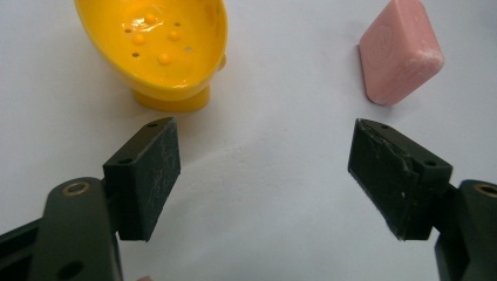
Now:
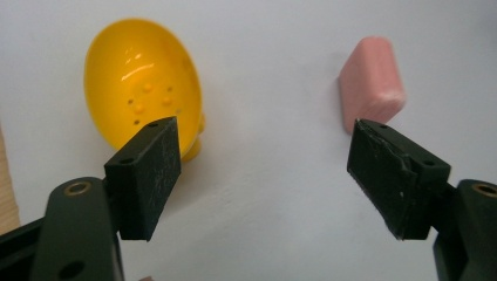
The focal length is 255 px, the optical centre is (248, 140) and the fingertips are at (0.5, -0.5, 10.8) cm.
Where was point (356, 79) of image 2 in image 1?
[385, 40]
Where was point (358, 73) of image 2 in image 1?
[388, 33]
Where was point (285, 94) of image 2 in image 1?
[302, 54]
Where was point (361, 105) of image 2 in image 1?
[394, 66]
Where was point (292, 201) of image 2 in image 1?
[313, 166]
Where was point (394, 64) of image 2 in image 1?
[429, 25]
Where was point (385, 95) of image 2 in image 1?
[423, 53]
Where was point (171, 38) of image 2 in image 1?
out of view
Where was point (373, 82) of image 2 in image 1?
[409, 40]
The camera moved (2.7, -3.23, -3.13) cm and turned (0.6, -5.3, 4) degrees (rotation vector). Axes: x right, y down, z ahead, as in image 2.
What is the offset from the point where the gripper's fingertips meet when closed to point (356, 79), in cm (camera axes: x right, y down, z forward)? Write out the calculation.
In image 1: (385, 40)
Lens distortion: small
With the camera's turn undone = (385, 40) rotated by (-0.6, 5.3, -4) degrees = (409, 27)
Shift in x = 409 - 356 = 53 px
Pixels from centre = 409 - 248 = 161 px
Depth = (focal length × move right - pixels from centre × move ahead) / shift = (255 × 2.7 - 161 × (-3.13)) / 53 = (688.5 - (-503.93)) / 53 = 1192.43 / 53 = 22.5 cm
Right of the camera = (x - centre x) × depth / focal length = (356 - 248) × 22.5 / 255 = 9.5 cm
Down from the camera = (y - centre y) × depth / focal length = (79 - 140) × 22.5 / 255 = -5.4 cm
From the fingertips = (right, down, depth) - fingertips = (9.5, -5.4, 22.5) - (0.5, -0.5, 10.8) = (9.0, -4.9, 11.7) cm
Would the fingertips close on that exact spot? no
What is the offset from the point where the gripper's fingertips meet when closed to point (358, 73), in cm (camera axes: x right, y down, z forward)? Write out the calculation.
In image 1: (388, 33)
Lens distortion: small
With the camera's turn undone = (388, 33) rotated by (-0.6, 5.3, -4) degrees = (411, 19)
Shift in y = 19 - 73 = -54 px
Pixels from centre = 19 - 140 = -121 px
Depth = (focal length × move down - pixels from centre × move ahead) / shift = (255 × (-3.23) - (-121) × (-3.13)) / (-54) = (-823.65 - 378.73) / (-54) = -1202.38 / (-54) = 22.3 cm
Right of the camera = (x - centre x) × depth / focal length = (358 - 248) × 22.3 / 255 = 9.6 cm
Down from the camera = (y - centre y) × depth / focal length = (73 - 140) × 22.3 / 255 = -5.9 cm
From the fingertips = (right, down, depth) - fingertips = (9.6, -5.9, 22.3) - (0.5, -0.5, 10.8) = (9.1, -5.4, 11.5) cm
Would the fingertips close on that exact spot? no
